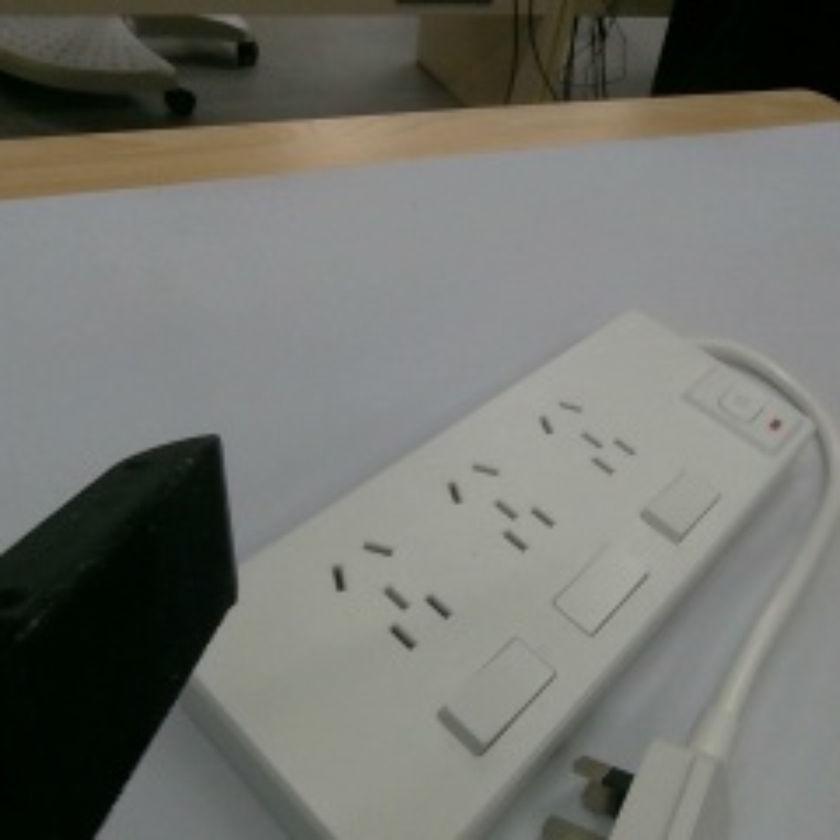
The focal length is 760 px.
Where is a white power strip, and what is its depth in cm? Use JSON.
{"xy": [442, 617], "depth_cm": 19.2}
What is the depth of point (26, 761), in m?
0.061
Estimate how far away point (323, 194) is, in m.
0.374
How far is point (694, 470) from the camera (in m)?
0.246
